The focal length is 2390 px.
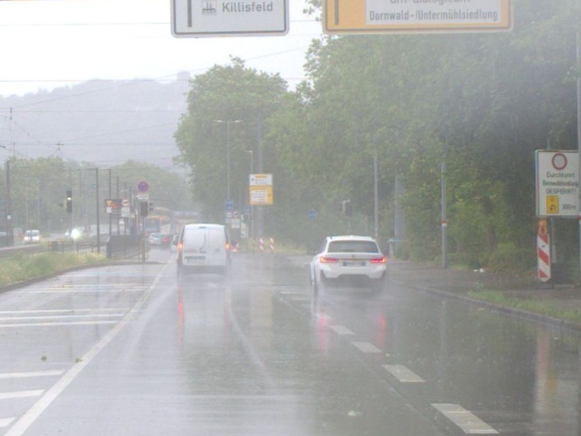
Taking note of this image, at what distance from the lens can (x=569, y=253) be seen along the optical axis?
56.3 metres

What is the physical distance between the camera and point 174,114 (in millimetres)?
46070

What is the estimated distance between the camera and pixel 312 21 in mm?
45666

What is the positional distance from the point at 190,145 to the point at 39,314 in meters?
4.35

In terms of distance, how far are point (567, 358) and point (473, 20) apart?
511 inches

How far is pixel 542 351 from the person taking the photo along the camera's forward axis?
45885 millimetres

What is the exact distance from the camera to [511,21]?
1809 inches

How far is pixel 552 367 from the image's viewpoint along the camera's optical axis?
56767mm

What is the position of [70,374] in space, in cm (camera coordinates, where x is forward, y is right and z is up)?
(4605, -426, -300)

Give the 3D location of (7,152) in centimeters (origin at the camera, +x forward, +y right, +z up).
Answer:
(4602, -546, 126)

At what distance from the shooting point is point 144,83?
45945 mm

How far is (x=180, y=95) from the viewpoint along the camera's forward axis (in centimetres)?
4613

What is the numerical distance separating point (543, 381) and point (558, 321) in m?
1.20

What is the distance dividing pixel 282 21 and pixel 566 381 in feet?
49.0

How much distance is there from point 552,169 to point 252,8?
1323cm

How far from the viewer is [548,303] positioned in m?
43.4

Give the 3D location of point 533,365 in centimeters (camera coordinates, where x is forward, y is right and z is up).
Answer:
(4606, 468, -284)
